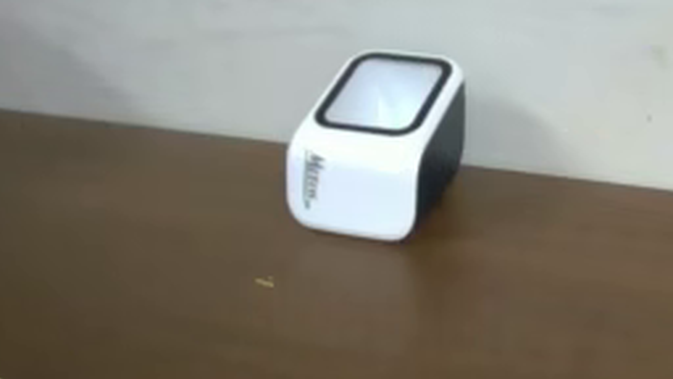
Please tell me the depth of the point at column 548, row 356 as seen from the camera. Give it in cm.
42.0

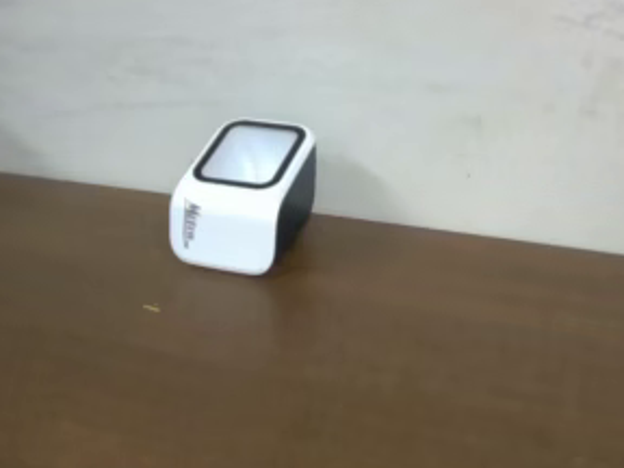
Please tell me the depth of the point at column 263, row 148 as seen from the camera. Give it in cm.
58.3

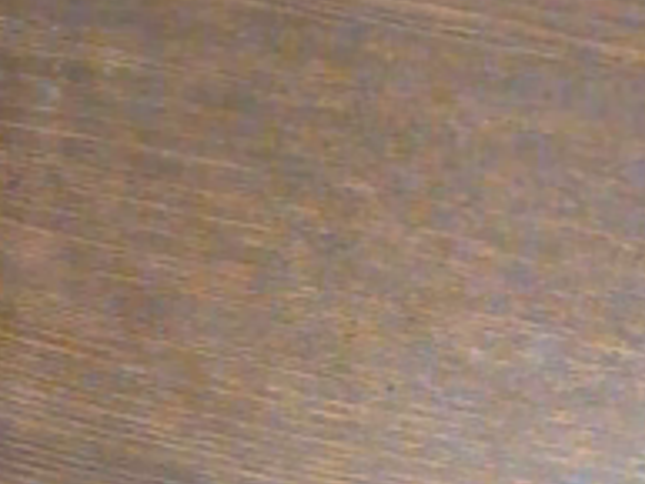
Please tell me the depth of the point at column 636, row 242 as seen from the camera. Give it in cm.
32.1

